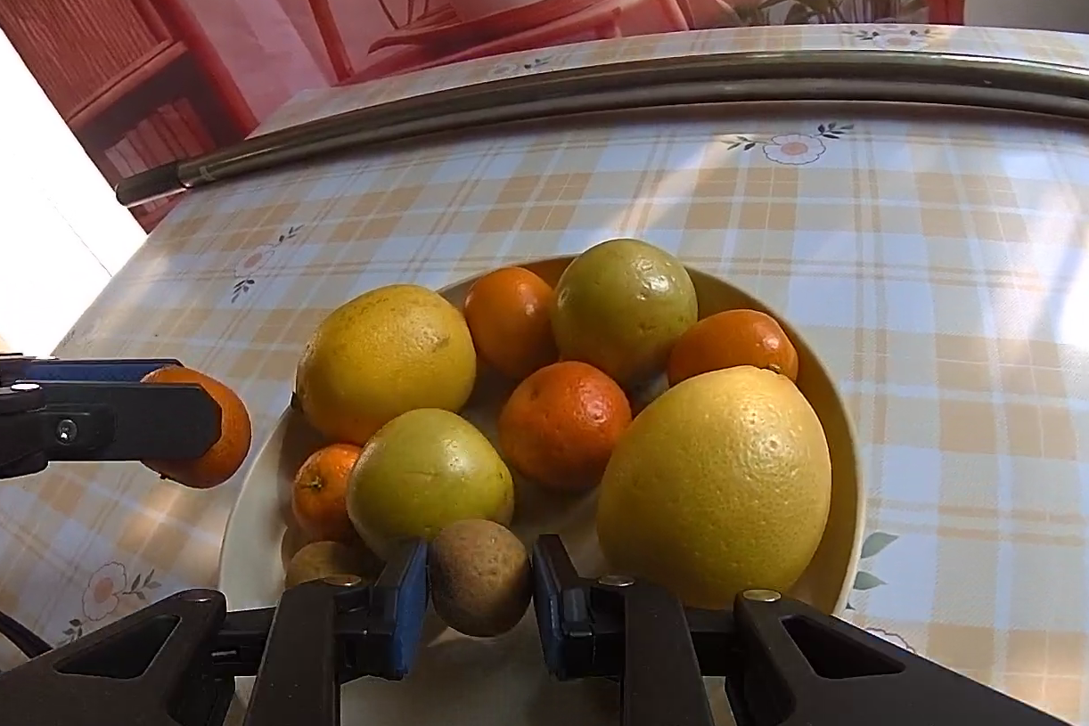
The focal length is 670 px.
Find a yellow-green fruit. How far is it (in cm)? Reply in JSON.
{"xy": [388, 354], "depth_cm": 20.5}
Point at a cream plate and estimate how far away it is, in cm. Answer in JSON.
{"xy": [468, 683], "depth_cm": 17.4}
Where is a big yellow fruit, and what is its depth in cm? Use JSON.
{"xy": [716, 490], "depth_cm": 13.6}
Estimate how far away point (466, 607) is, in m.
0.12
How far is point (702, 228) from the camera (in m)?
0.27
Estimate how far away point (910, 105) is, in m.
0.27
